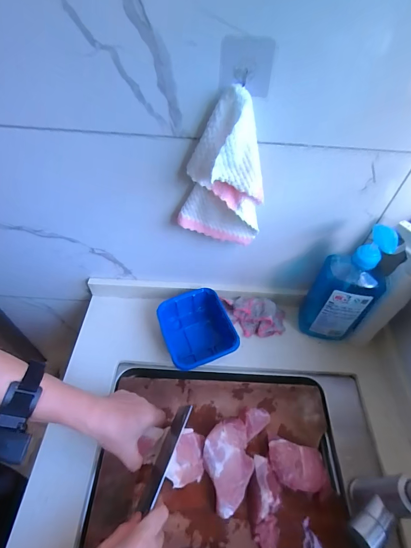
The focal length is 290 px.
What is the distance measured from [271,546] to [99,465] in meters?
0.271

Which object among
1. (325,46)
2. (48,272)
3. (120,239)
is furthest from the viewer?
(48,272)

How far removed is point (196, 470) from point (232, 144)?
45.8 cm

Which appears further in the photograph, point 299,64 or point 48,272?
point 48,272

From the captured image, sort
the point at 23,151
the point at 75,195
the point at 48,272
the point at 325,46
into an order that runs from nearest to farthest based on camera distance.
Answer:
the point at 325,46
the point at 23,151
the point at 75,195
the point at 48,272

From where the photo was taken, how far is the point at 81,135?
0.387 meters

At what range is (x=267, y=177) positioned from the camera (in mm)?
427

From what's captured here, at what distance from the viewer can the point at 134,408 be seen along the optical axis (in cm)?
43.0

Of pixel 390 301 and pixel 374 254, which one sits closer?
pixel 374 254

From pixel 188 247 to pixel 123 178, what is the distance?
0.536 feet

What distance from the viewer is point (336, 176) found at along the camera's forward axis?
1.378 feet

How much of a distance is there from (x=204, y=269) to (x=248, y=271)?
88 millimetres

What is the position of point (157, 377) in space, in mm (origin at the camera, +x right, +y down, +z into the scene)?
(-90, 196, 554)

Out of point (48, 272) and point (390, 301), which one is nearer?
point (390, 301)

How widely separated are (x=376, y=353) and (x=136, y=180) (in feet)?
1.721

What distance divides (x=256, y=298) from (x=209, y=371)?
0.177m

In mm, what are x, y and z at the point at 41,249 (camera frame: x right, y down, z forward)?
(-314, -47, 559)

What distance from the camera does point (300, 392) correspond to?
0.549 m

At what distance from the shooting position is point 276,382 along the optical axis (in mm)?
555

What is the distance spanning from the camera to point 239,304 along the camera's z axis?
1.970 feet

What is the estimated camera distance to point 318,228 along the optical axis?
1.639 feet

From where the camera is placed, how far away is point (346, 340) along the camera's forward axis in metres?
0.578

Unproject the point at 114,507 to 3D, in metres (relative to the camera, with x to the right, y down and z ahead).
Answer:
(-0.131, 0.337, 0.423)
